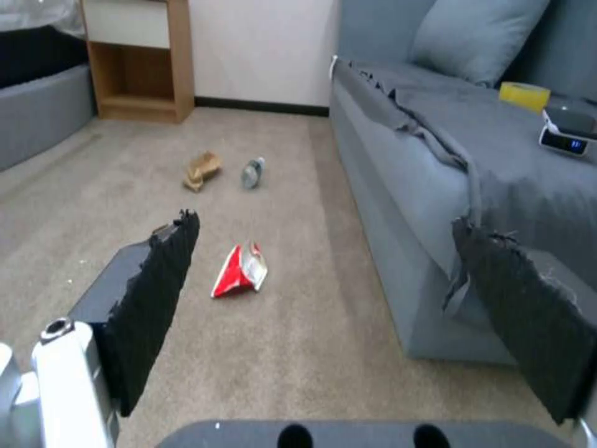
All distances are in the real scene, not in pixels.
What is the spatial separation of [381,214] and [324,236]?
8.17 inches

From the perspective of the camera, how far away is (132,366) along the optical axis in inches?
2.92

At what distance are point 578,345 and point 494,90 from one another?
3.809 feet

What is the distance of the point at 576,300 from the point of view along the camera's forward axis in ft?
0.245

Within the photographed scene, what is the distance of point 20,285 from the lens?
658mm

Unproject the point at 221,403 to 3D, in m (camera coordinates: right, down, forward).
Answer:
(-0.131, 0.225, 0.506)

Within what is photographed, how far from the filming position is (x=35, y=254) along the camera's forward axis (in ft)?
2.419

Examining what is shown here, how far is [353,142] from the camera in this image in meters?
1.069

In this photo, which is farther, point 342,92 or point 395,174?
point 342,92

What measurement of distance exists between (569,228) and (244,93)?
1.691 metres

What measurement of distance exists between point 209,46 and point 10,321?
1.468 m

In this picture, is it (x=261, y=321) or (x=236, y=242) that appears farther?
(x=236, y=242)

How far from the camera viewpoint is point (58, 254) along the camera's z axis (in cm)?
74.1

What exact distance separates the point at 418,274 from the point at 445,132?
196 mm

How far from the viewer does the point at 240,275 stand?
27.69 inches

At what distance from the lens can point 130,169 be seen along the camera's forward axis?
1.128m

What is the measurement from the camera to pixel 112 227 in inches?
33.38

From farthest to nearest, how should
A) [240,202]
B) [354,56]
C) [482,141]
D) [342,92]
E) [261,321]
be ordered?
[354,56] > [342,92] > [240,202] > [261,321] > [482,141]

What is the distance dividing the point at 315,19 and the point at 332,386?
1.601 m

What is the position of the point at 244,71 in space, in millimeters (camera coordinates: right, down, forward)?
(-326, -683, 1793)

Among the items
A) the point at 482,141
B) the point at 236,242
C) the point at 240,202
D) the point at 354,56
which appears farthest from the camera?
the point at 354,56

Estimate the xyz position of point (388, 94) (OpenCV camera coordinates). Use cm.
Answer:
(23.3, -25.4, 78.4)

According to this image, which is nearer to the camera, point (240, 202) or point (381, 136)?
point (381, 136)
